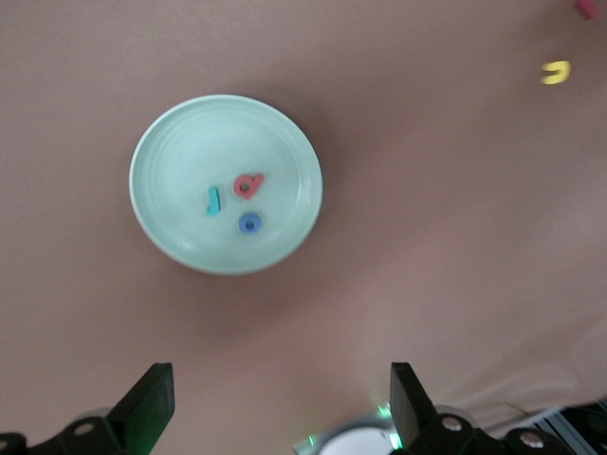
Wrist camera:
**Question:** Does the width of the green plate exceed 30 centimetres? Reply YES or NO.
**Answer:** NO

